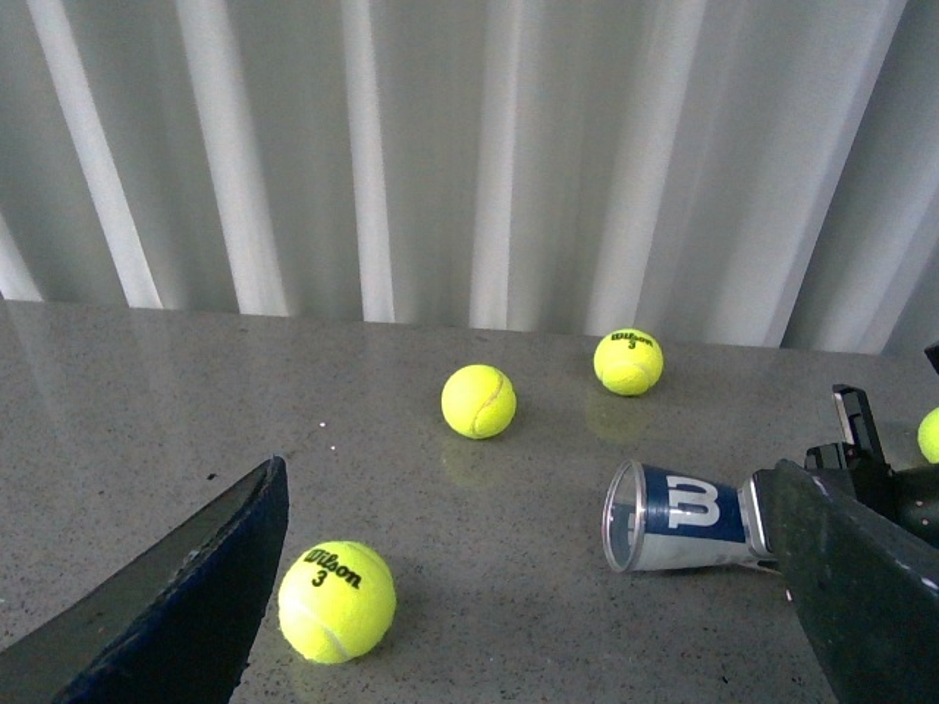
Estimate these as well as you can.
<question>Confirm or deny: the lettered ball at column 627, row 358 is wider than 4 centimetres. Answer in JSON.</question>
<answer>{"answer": true}</answer>
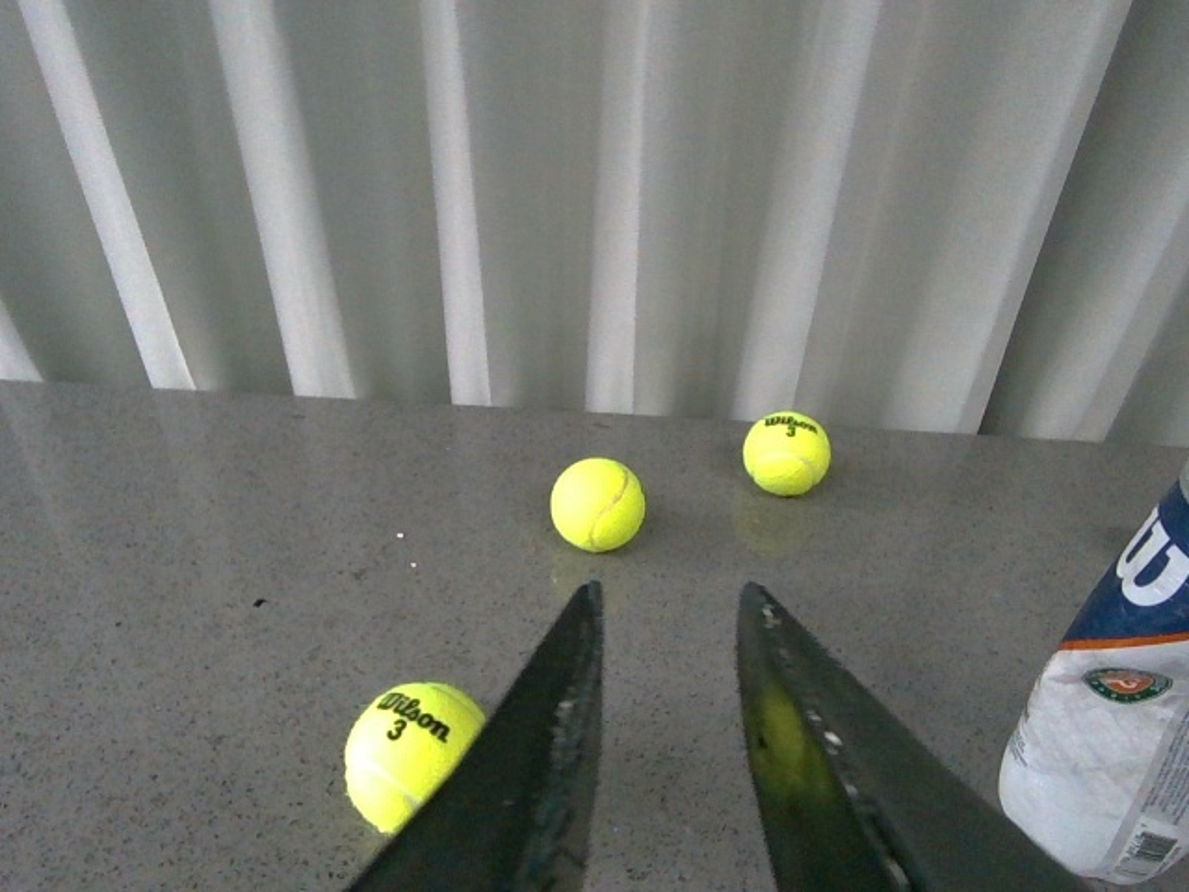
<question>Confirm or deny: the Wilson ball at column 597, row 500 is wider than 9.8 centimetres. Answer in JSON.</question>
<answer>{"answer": false}</answer>
